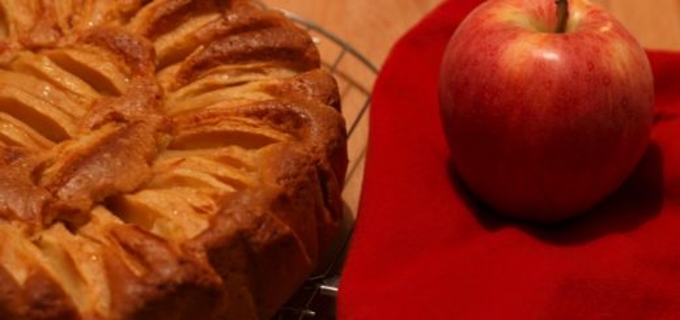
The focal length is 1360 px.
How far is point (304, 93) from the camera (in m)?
0.521
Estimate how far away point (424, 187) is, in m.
0.549
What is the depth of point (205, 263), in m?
0.456
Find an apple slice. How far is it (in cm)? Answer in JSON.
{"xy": [226, 80], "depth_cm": 52.2}
